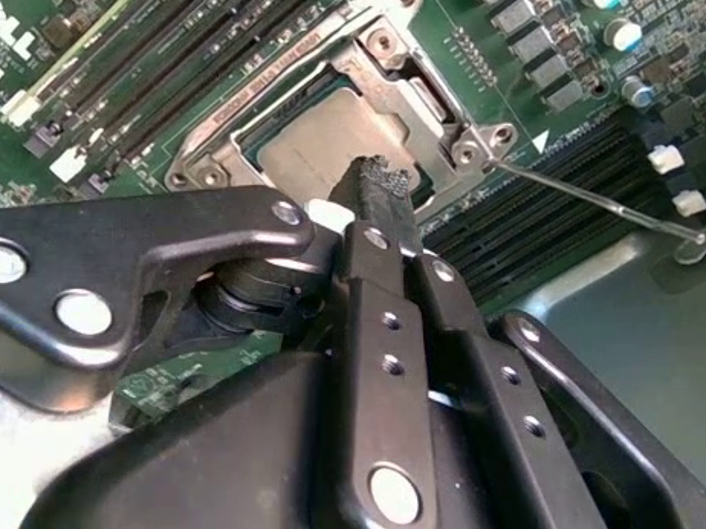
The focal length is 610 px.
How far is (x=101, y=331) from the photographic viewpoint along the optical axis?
68 millimetres

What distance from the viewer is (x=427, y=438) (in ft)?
0.245

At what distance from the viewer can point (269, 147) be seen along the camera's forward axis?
188 mm

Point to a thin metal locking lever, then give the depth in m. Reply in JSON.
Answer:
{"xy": [602, 201], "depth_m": 0.207}

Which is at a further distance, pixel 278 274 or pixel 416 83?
pixel 416 83

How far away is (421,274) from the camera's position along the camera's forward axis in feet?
0.403

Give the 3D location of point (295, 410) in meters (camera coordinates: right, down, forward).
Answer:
(-0.007, 0.018, 0.077)

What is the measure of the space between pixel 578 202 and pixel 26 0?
187mm

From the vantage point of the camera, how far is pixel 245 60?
0.176 m

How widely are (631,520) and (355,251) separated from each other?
0.203ft

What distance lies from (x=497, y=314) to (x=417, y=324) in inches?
6.05

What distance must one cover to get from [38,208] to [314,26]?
4.69 inches

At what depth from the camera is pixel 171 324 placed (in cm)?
9.9

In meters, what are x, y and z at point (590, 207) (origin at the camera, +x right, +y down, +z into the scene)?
(0.083, -0.020, 0.214)

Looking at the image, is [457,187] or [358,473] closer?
[358,473]

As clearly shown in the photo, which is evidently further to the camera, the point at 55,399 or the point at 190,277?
the point at 190,277

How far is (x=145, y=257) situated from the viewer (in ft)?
0.271

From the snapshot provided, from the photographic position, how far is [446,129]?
195 mm
